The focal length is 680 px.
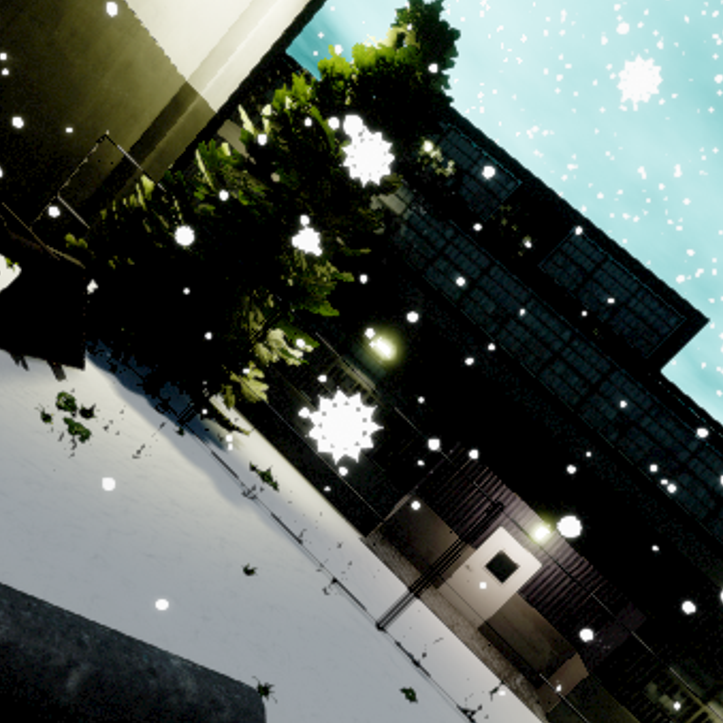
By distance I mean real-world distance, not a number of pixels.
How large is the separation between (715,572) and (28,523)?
49.0ft

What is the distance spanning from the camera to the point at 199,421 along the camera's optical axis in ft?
46.9

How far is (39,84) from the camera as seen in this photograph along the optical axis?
42.0 feet

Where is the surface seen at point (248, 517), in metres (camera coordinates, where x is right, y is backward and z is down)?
(-1.97, -11.46, 2.74)

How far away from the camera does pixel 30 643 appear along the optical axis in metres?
4.29

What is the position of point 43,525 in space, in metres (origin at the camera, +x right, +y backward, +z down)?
(-3.15, -6.47, 1.65)

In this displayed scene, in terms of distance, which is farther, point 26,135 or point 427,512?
point 427,512

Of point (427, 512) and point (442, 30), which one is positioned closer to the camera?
point (442, 30)

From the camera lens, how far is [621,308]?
65.1 feet

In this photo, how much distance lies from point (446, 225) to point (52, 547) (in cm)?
1376

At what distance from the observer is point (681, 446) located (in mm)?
16173

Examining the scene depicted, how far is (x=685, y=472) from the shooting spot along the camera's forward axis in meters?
16.1

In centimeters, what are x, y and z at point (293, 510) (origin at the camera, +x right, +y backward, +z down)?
(-146, -1403, 321)

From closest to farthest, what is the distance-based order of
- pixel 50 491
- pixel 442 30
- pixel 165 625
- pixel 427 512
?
pixel 165 625 → pixel 50 491 → pixel 442 30 → pixel 427 512

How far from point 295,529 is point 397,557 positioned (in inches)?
228

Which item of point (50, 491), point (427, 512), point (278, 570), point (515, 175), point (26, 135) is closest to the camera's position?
point (50, 491)

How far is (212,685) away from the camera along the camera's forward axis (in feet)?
17.5

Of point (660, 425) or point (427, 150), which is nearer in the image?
point (660, 425)

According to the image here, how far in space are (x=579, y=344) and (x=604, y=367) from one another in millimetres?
825

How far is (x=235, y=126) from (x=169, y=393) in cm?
851

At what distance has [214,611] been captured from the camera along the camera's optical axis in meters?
7.64

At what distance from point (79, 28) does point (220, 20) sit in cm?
349

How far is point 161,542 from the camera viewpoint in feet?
26.6
